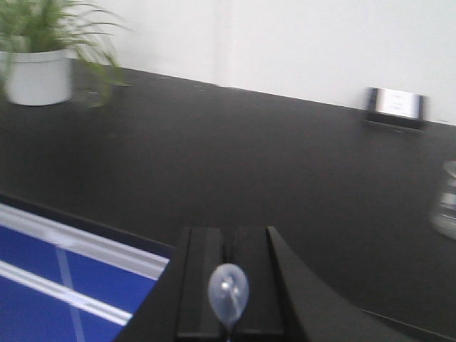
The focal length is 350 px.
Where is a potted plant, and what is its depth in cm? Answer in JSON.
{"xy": [41, 31], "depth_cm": 79.6}
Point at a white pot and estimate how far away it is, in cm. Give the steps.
Position in the image: (38, 81)
Edge pixels: (36, 53), (39, 105)
Apparent span = √((39 − 36)² + (105 − 53)²) = 52 px
Actual span ≈ 12.3 cm
Depth = focal length × actual span ÷ apparent span = 350 × 12.3 ÷ 52 = 82.8 cm
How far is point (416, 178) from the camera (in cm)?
67.7
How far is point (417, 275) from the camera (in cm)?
44.8
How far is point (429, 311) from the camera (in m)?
0.400
